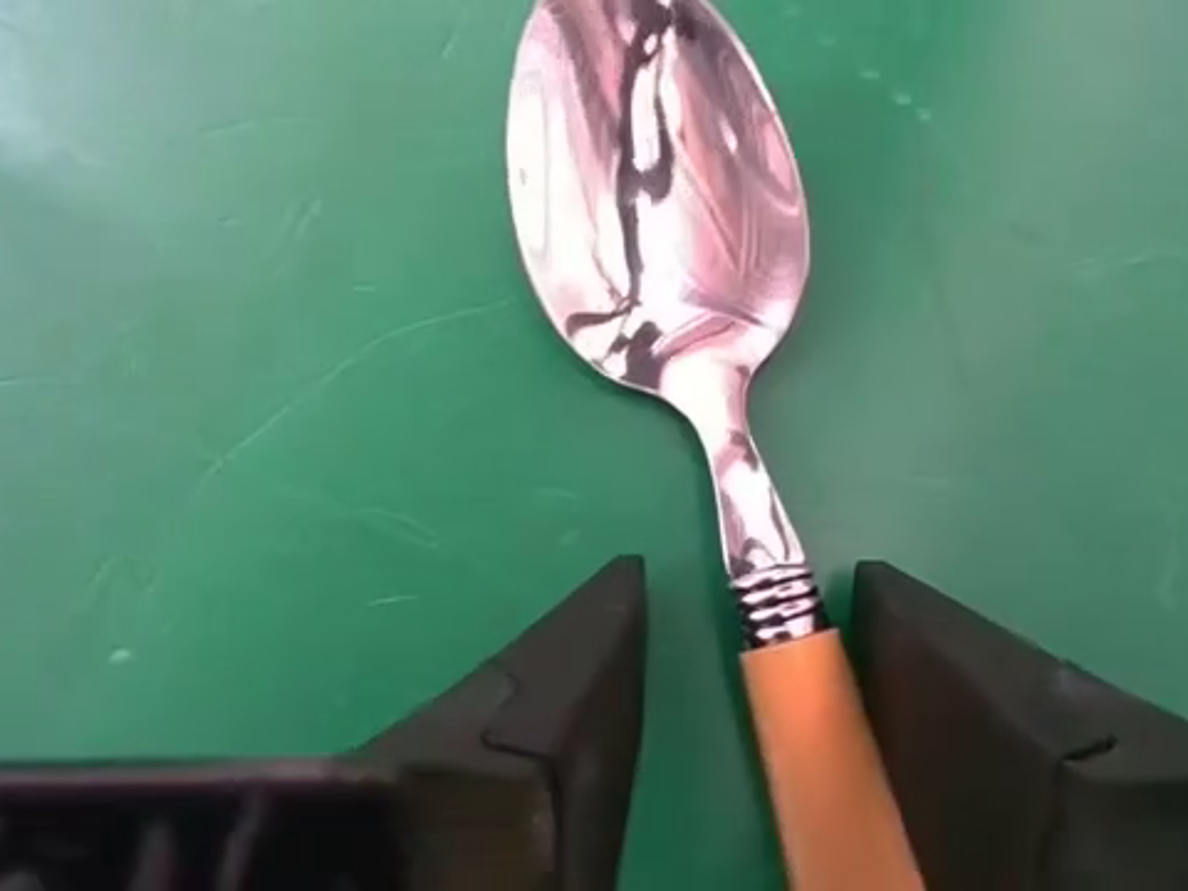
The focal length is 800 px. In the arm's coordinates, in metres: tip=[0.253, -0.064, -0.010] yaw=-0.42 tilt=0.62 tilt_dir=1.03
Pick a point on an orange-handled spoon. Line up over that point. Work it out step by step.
Orange-handled spoon: pixel (669, 236)
Where the gripper would land: (751, 592)
Gap right in the image: about -0.012 m
Gap up in the image: about 0.044 m
Image right, in the arm's axes = (cos(yaw), sin(yaw)) = (cos(-0.42), sin(-0.42)) = (0.913, -0.408)
Image up, in the arm's axes = (-sin(yaw), cos(yaw)) = (0.408, 0.913)
Move = gap right * image right + gap up * image up = -0.012 * (0.913, -0.408) + 0.044 * (0.408, 0.913) = (0.007, 0.045) m
New position = tip + move = (0.253, -0.064) + (0.007, 0.045) = (0.260, -0.019) m
Length of the move = sqrt(0.007^2 + 0.045^2) = 0.046 m
Lined up before the move (within 0.02 m)? 0.046 >= 0.02, so no
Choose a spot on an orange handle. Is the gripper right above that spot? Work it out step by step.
Orange handle: pixel (820, 780)
Where the gripper would land: (751, 592)
Gap right in the image: about 0.005 m
Gap up in the image: about -0.022 m
Image right, in the arm's axes = (cos(yaw), sin(yaw)) = (cos(-0.42), sin(-0.42)) = (0.913, -0.408)
Image up, in the arm's axes = (-sin(yaw), cos(yaw)) = (0.408, 0.913)
Move = gap right * image right + gap up * image up = 0.005 * (0.913, -0.408) + (-0.022) * (0.408, 0.913) = (-0.004, -0.022) m
New position = tip + move = (0.253, -0.064) + (-0.004, -0.022) = (0.249, -0.086) m
Length of the move = sqrt((-0.004)^2 + (-0.022)^2) = 0.022 m
Lined up (within 0.02 m)? 0.022 >= 0.02, so no
